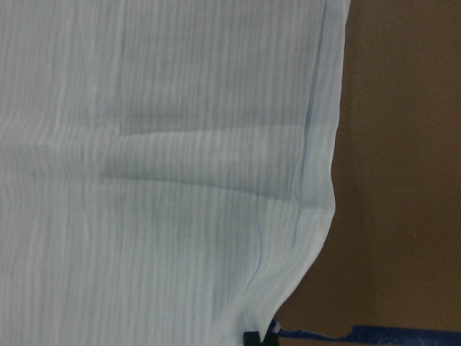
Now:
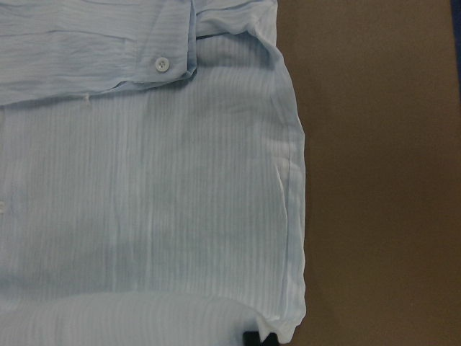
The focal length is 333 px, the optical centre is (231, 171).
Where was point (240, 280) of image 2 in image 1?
[249, 83]
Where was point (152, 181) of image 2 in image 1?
out of view
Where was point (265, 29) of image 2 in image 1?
out of view
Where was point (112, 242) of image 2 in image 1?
[65, 31]
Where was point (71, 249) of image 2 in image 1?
[4, 41]
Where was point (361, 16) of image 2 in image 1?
out of view
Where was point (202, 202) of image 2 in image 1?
out of view
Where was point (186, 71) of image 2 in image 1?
out of view
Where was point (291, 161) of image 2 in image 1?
out of view
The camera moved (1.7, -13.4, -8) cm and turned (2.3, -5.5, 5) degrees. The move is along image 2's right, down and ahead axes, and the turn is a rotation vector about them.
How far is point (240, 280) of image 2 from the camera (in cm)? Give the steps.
Match in image 1: (249, 83)
Lens distortion: small
Without the rotation = (249, 83) rotated by (-2.3, 5.5, -5) degrees = (274, 94)
Disparity in y = 94 - 280 = -186 px
Pixels from centre = 94 - 171 = -77 px
Depth = (focal length · move down - pixels from centre · move ahead) / disparity = (333 · (-13.4) - (-77) · (-8)) / (-186) = (-4462.2 - 616) / (-186) = -5078.2 / (-186) = 27.3 cm
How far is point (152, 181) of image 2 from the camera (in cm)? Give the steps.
Match in image 1: out of view, so can't triangulate
Estimated depth ≈ 29.3 cm
